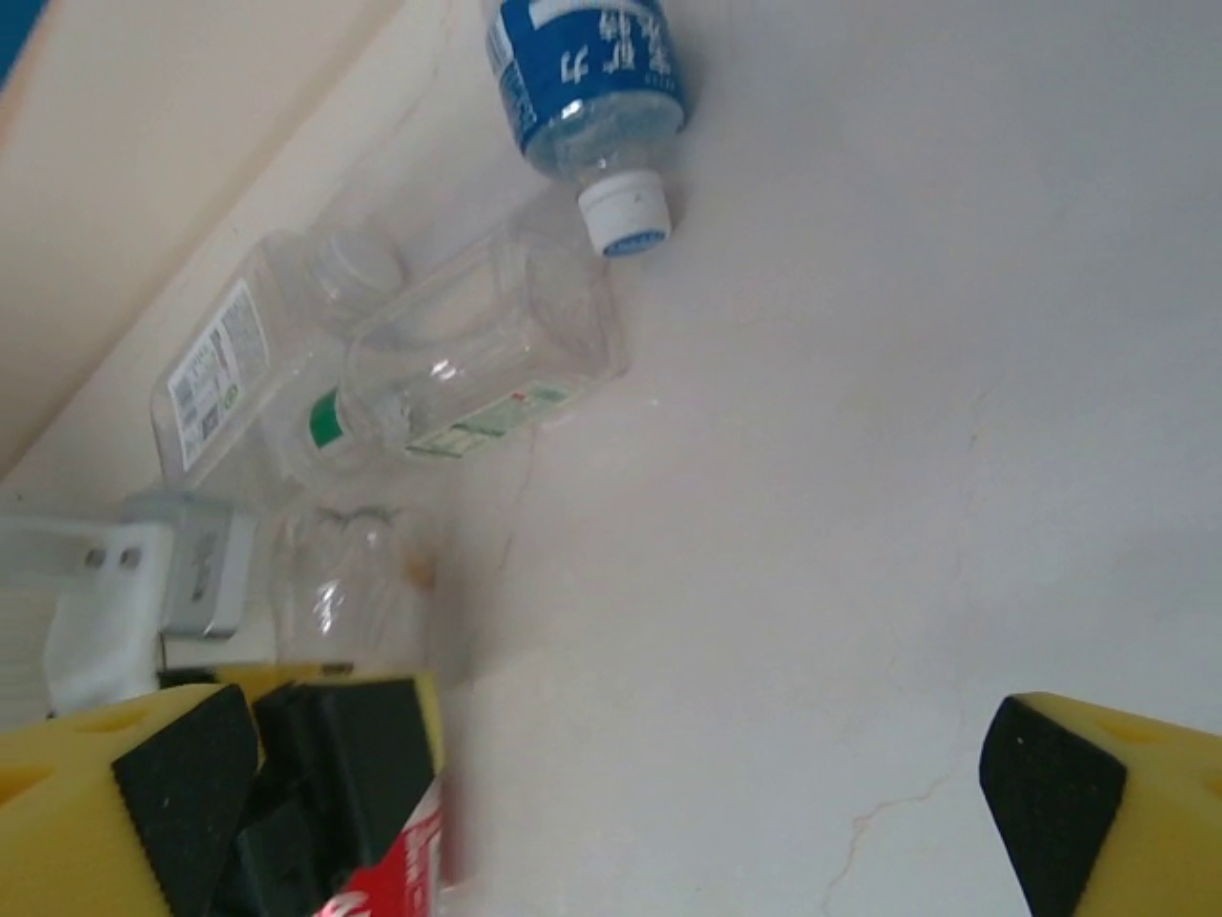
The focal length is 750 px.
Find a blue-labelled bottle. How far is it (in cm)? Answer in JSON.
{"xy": [587, 67], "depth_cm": 24.7}
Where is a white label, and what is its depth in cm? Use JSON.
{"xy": [222, 367], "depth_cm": 37.2}
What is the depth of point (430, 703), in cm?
25.8
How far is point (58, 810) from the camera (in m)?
0.063
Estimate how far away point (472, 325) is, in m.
0.276
